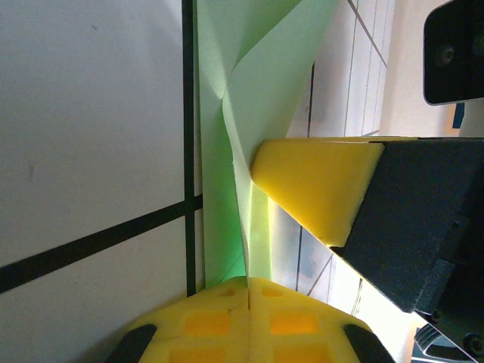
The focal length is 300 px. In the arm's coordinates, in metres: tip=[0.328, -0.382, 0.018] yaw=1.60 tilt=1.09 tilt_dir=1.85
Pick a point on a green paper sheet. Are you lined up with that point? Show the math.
Green paper sheet: at (259, 44)
Going straight down, the gripper lands at: (218, 283)
Error right in the picture ≈ 0.019 m
Error up in the picture ≈ 0.075 m
Picture right, in the arm's axes = (cos(yaw), sin(yaw)) = (cos(1.60), sin(1.60)) = (-0.029, 1.000)
Picture up, in the arm's axes = (-sin(yaw), cos(yaw)) = (-1.000, -0.029)
Move = error right * picture right + error up * picture up = 0.019 * (-0.029, 1.000) + 0.075 * (-1.000, -0.029) = (-0.076, 0.017) m
Goal = tip + move = (0.328, -0.382) + (-0.076, 0.017) = (0.252, -0.365) m
Distance to move = sqrt((-0.076)^2 + 0.017^2) = 0.078 m
Lined up (within 0.02 m)? 0.078 >= 0.02, so no
